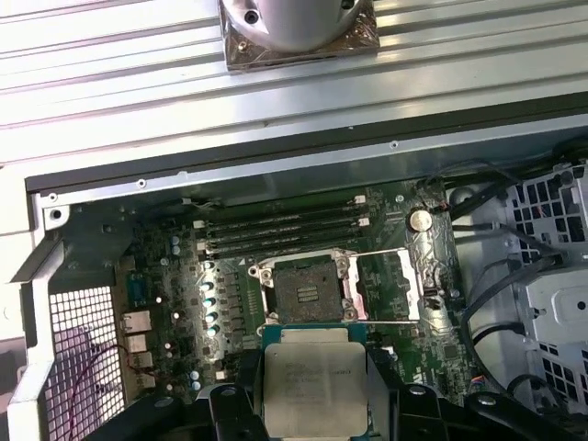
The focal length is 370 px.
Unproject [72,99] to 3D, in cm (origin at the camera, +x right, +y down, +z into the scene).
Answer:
(-22.6, -12.9, 37.2)

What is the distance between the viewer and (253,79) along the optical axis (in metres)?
0.378

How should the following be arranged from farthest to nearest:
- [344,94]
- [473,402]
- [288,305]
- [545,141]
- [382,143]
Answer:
[344,94], [288,305], [545,141], [382,143], [473,402]

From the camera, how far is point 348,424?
0.505 ft

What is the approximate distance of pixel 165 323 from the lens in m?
0.337

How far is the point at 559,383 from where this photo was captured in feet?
1.033

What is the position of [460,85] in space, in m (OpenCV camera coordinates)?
(0.171, -0.141, 0.367)

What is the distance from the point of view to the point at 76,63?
0.374 metres

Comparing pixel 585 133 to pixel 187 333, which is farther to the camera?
pixel 187 333

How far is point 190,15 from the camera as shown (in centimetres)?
38.1

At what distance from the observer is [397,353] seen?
33.2 cm

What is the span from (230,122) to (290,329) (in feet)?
0.862

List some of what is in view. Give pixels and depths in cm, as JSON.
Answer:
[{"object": "cpu", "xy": [312, 390], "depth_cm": 15.5}]

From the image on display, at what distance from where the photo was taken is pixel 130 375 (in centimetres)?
30.9

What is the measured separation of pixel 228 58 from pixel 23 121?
21.9 cm

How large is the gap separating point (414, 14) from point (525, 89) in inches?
5.39

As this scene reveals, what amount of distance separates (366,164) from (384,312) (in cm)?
14.7

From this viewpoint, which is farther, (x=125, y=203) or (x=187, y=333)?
(x=187, y=333)
